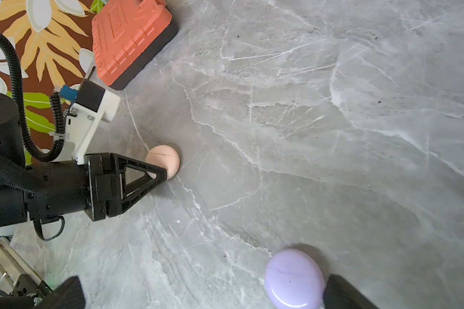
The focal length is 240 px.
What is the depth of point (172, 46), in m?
0.479
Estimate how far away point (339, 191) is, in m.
0.224
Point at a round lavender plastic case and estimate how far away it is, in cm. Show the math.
Pixel: (294, 280)
Endpoints: (269, 296), (320, 270)
Apparent span = √((320 − 269)² + (296 − 270)²) = 57 px
Real span ≈ 4.8 cm
Distance = focal length × real span ÷ apparent span = 240 × 4.8 ÷ 57 = 20.2 cm
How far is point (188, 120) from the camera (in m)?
0.376
